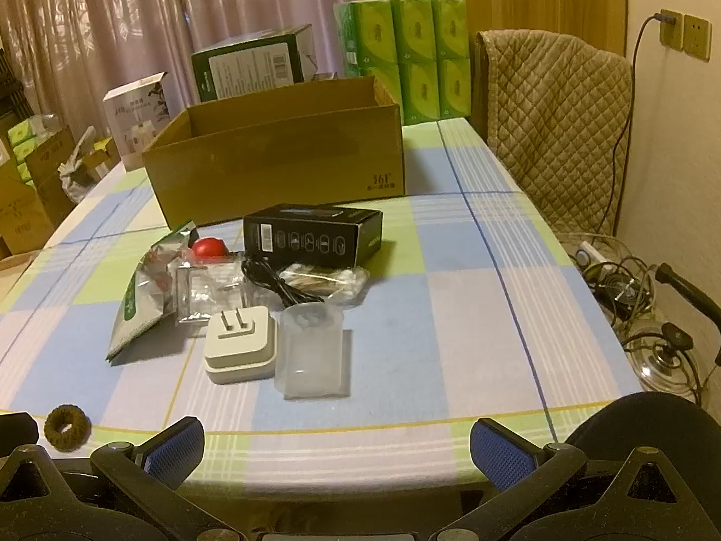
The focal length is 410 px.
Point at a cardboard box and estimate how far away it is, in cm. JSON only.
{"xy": [315, 141], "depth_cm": 46.4}
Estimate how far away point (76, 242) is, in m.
0.58
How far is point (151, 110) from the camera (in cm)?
69.1
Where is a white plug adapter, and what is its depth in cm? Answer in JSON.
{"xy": [240, 351], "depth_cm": 31.8}
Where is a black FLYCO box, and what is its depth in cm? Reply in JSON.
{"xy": [337, 237], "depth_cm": 37.6}
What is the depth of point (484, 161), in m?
0.59
